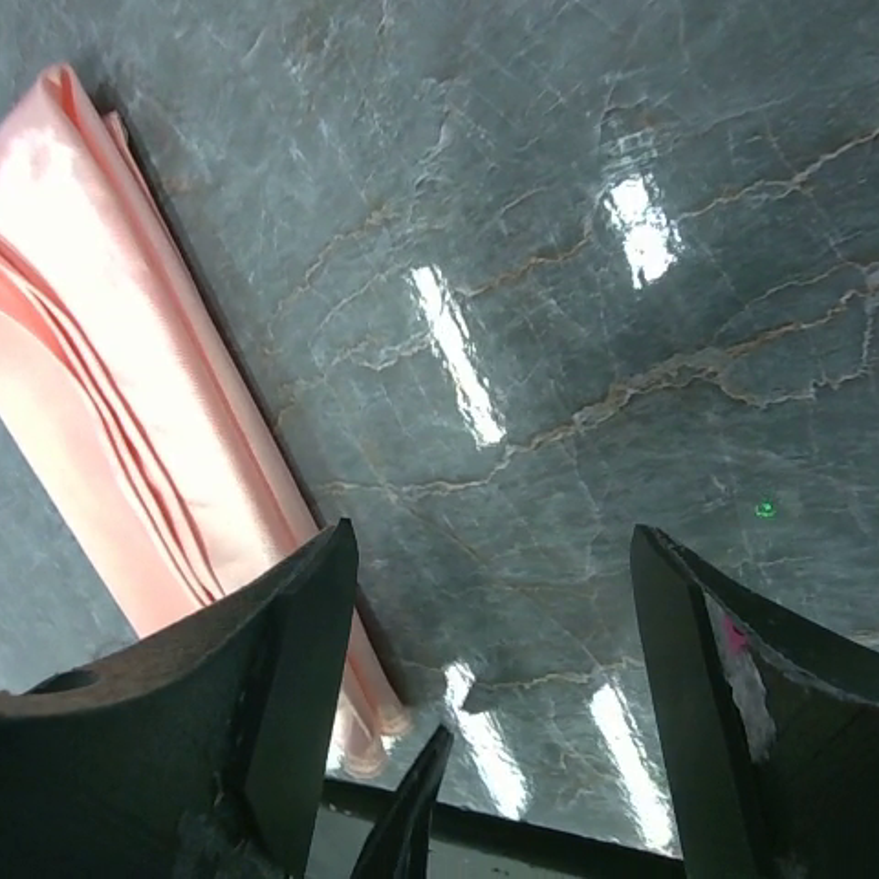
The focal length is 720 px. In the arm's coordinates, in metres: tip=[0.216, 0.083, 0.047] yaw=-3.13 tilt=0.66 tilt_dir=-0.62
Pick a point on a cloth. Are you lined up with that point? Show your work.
Cloth: at (63, 310)
Where the gripper would land if lowered straight down: (573, 464)
Offset right in the image ≈ -0.188 m
Offset up in the image ≈ 0.013 m
Image right, in the arm's axes = (cos(yaw), sin(yaw)) = (cos(-3.13), sin(-3.13)) = (-1.000, -0.012)
Image up, in the arm's axes = (-sin(yaw), cos(yaw)) = (0.012, -1.000)
Move = offset right × image right + offset up × image up = -0.188 × (-1.000, -0.012) + 0.013 × (0.012, -1.000) = (0.188, -0.011) m
Goal = tip + move = (0.216, 0.083) + (0.188, -0.011) = (0.404, 0.072) m
Length of the move = √(0.188² + (-0.011)²) = 0.188 m
Lined up (within 0.02 m)? 0.188 ≥ 0.02, so no
